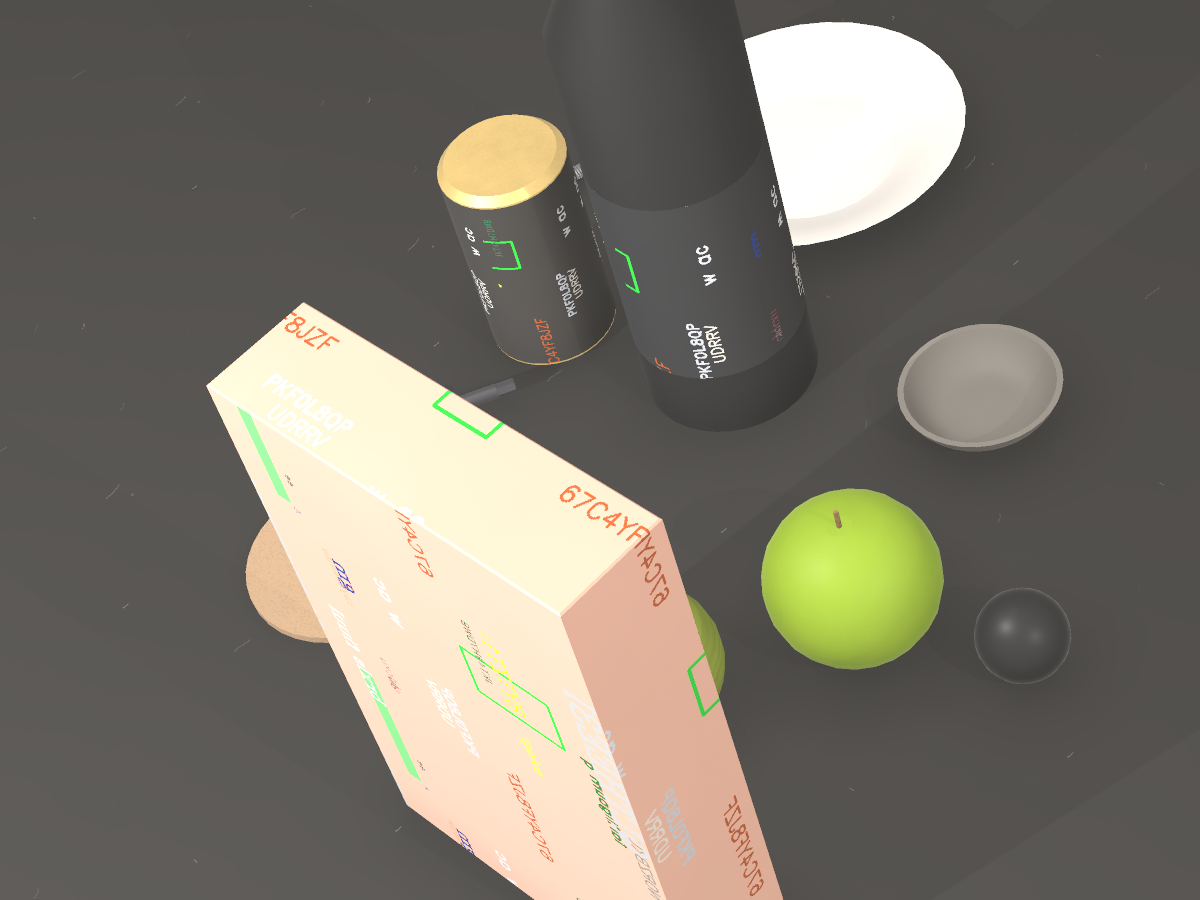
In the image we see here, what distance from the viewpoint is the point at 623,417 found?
4.686ft

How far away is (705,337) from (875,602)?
0.595 ft

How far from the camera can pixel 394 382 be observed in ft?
3.491

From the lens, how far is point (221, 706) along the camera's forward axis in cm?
136.2

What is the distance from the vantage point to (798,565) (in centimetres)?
125.0

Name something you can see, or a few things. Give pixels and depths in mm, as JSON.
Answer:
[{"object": "ball", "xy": [1022, 635], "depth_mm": 1237}, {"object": "bowl", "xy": [980, 387], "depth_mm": 1384}]

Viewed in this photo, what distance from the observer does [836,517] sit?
1.246 metres

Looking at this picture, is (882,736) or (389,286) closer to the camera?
(882,736)

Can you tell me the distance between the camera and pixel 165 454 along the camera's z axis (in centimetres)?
148.3

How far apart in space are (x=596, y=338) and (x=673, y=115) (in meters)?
0.228

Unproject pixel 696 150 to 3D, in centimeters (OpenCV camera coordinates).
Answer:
(4.3, -13.5, 127.0)

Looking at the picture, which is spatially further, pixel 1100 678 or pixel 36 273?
pixel 36 273

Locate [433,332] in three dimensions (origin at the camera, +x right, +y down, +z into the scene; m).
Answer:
(-0.088, -0.062, 1.499)

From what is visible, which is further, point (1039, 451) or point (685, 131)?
point (1039, 451)

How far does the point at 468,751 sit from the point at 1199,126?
56.2 centimetres

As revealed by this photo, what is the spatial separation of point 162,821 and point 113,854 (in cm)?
2.7

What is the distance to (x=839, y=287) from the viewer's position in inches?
57.28

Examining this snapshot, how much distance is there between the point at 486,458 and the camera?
1.028 m
